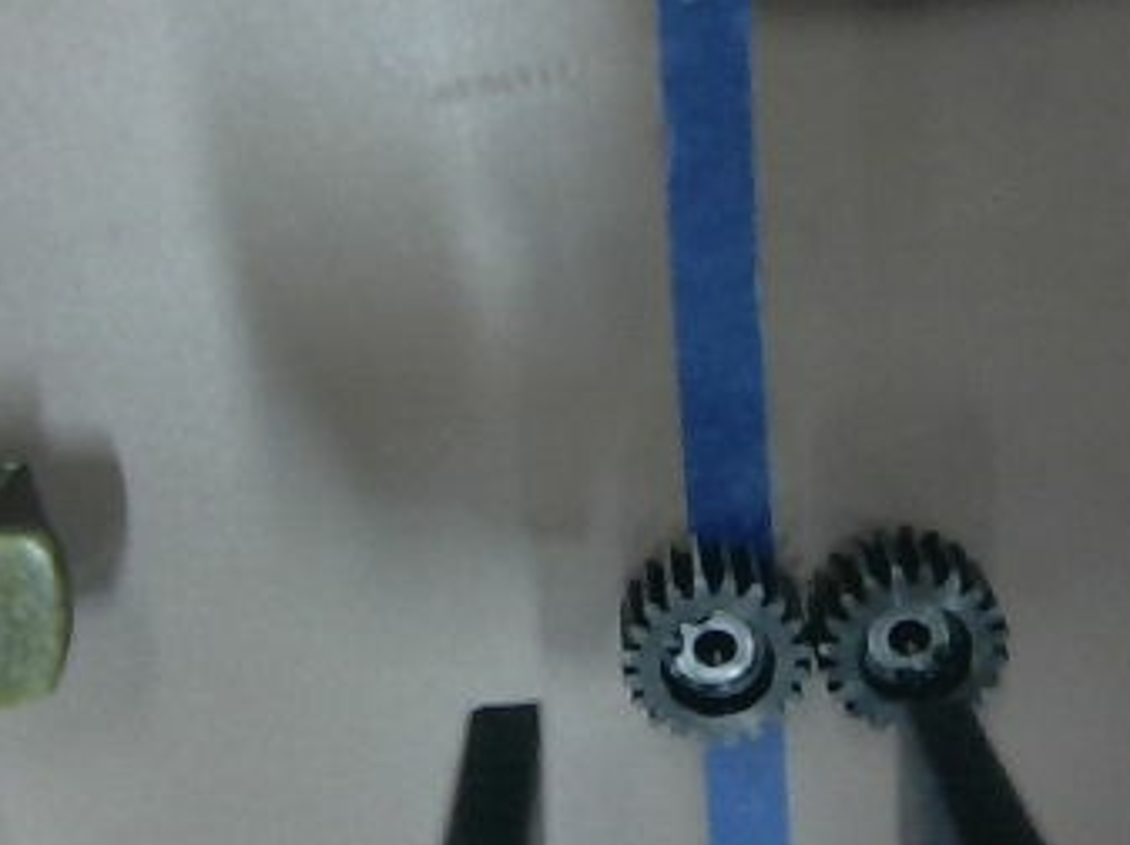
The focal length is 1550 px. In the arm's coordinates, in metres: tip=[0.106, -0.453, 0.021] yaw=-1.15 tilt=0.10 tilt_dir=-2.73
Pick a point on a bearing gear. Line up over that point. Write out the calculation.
Bearing gear: pixel (712, 632)
Going straight down, the gripper lands at: (707, 695)
Error right in the image ~ 0.001 m
Error up in the image ~ 0.007 m
Image right, in the arm's axes = (cos(yaw), sin(yaw)) = (cos(-1.15), sin(-1.15)) = (0.408, -0.913)
Image up, in the arm's axes = (-sin(yaw), cos(yaw)) = (0.913, 0.408)
Move = error right * image right + error up * image up = 0.001 * (0.408, -0.913) + 0.007 * (0.913, 0.408) = (0.007, 0.002) m
New position = tip + move = (0.106, -0.453) + (0.007, 0.002) = (0.113, -0.451) m
Length of the move = sqrt(0.007**2 + 0.002**2) = 0.007 m
Lined up to begin with (within 0.02 m)? 0.007 < 0.02, so yes
